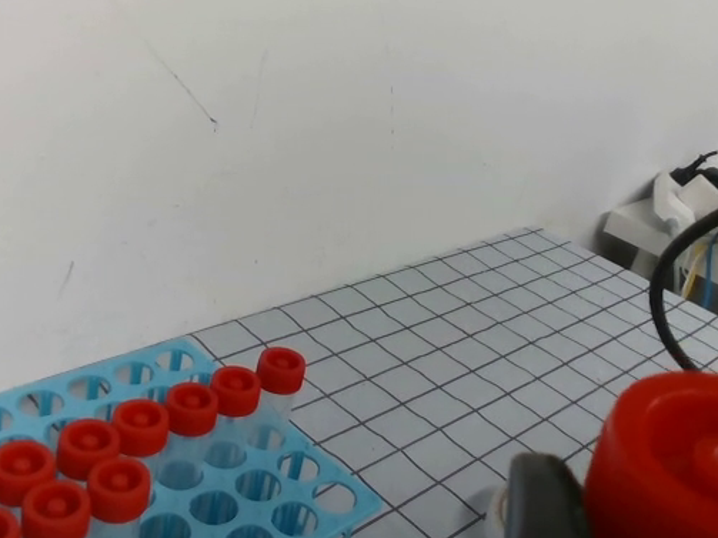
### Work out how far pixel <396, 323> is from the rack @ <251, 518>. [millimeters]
346 millimetres

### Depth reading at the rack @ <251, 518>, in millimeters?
489 millimetres

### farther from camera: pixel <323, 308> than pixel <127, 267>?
Yes

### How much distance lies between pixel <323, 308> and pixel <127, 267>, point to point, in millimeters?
214 millimetres

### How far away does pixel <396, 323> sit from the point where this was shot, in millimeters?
809 millimetres

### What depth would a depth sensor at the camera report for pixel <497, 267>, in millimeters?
967 millimetres

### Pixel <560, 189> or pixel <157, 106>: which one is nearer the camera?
Pixel <157, 106>

